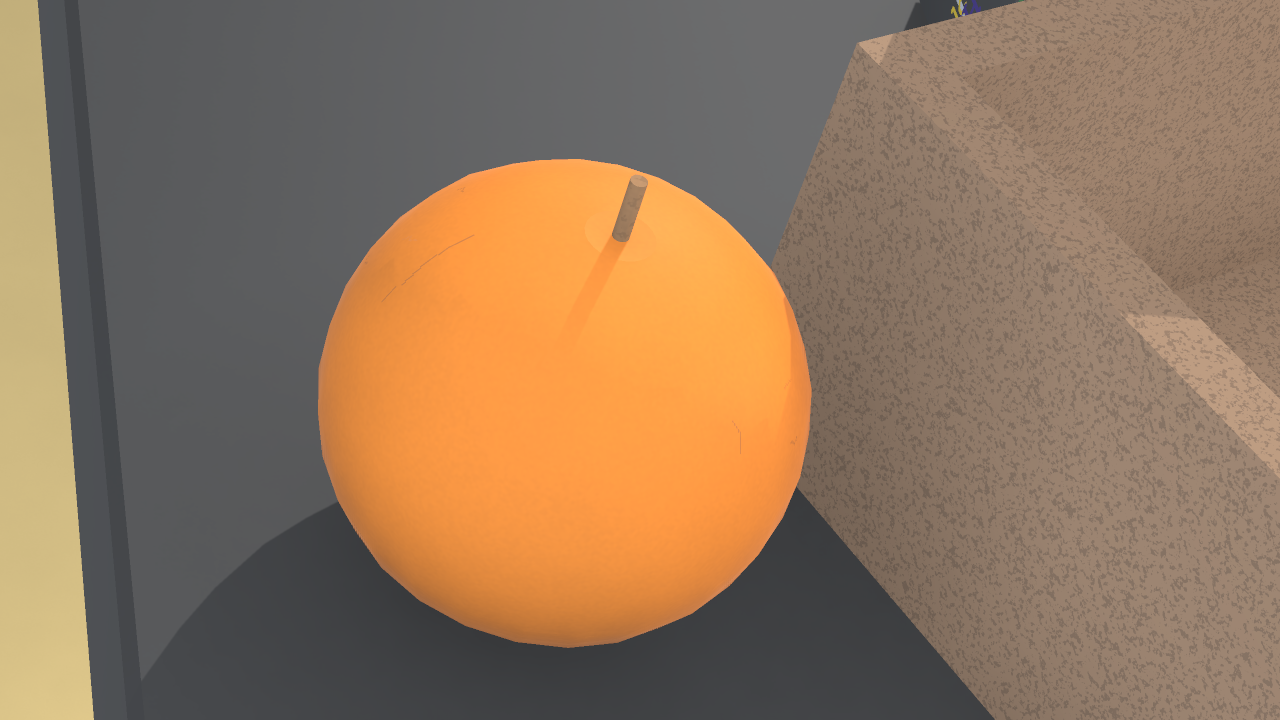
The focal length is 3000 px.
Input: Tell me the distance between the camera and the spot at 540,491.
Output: About 39.9 centimeters.
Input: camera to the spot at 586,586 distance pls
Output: Around 40.8 centimeters.
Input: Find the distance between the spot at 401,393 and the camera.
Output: The depth is 40.5 centimeters.
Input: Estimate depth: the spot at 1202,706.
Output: The camera is 41.8 centimeters from the spot at 1202,706.
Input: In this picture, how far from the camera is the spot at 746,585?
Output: Estimated at 46.2 centimeters.
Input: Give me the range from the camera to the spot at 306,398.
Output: Close to 46.6 centimeters.
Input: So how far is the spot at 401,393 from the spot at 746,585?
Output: approx 8.1 centimeters
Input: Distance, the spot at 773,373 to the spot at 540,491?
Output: I'd say 3.8 centimeters.
